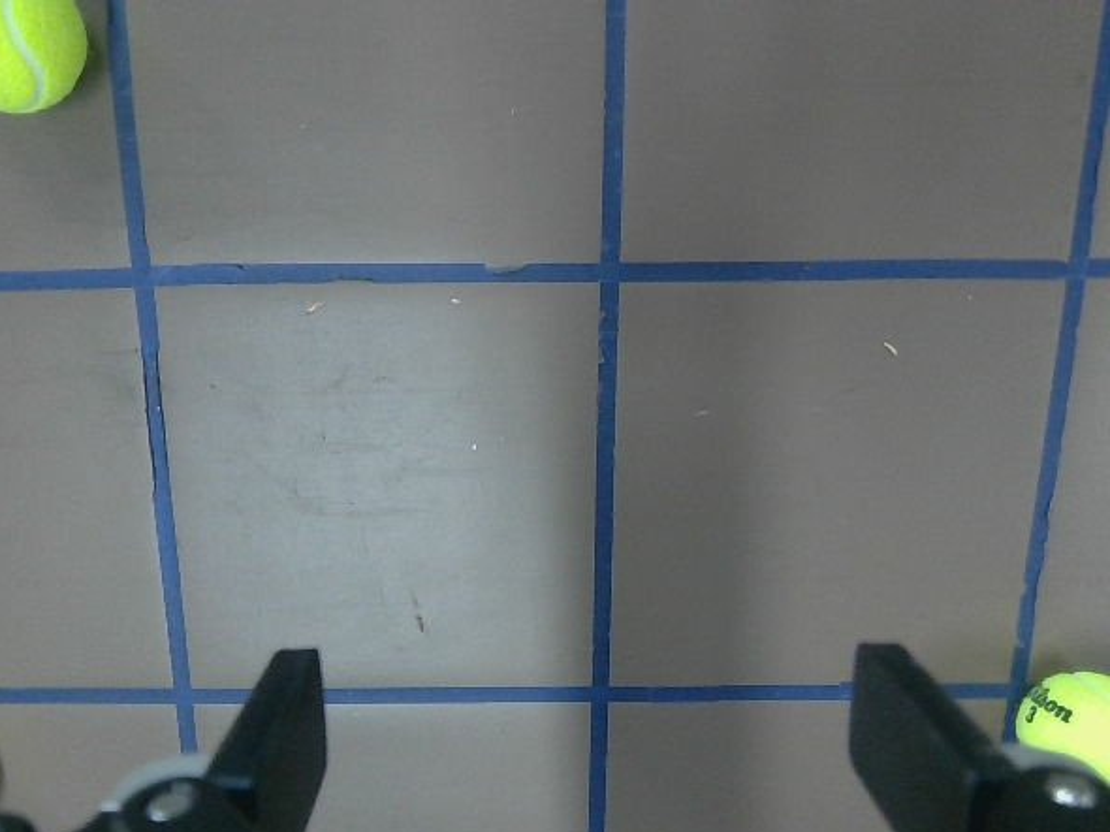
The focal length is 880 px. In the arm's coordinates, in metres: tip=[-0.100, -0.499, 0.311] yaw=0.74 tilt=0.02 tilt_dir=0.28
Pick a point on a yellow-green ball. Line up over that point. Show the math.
Yellow-green ball: pixel (8, 55)
Going straight down, the gripper lands at: (547, 395)
Gap right in the image ≈ -0.230 m
Gap up in the image ≈ 0.162 m
Image right, in the arm's axes = (cos(yaw), sin(yaw)) = (cos(0.74), sin(0.74)) = (0.738, 0.674)
Image up, in the arm's axes = (-sin(yaw), cos(yaw)) = (-0.674, 0.738)
Move = gap right × image right + gap up × image up = -0.230 × (0.738, 0.674) + 0.162 × (-0.674, 0.738) = (-0.279, -0.035) m
New position = tip + move = (-0.100, -0.499) + (-0.279, -0.035) = (-0.379, -0.534) m
Distance to move = √((-0.279)² + (-0.035)²) = 0.281 m
Lined up already (within 0.02 m)? 0.281 ≥ 0.02, so no
